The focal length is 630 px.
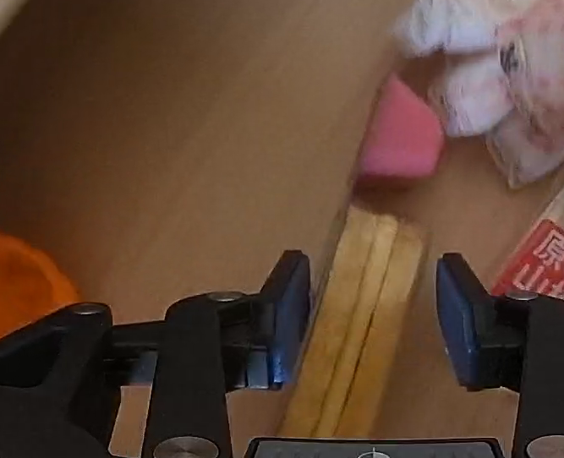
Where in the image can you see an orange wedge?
[11, 294]

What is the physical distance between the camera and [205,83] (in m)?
0.199

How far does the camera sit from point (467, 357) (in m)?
0.105

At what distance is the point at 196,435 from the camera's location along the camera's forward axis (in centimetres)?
7.0

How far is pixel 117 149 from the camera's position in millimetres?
201

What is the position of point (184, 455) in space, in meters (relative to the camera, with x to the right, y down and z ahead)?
(-0.011, 0.025, 0.066)

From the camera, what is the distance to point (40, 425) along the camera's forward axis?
0.067m

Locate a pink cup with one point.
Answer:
(400, 138)

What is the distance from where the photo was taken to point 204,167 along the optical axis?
0.632ft

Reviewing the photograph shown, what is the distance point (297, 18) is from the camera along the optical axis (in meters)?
0.197

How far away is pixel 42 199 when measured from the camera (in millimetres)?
203
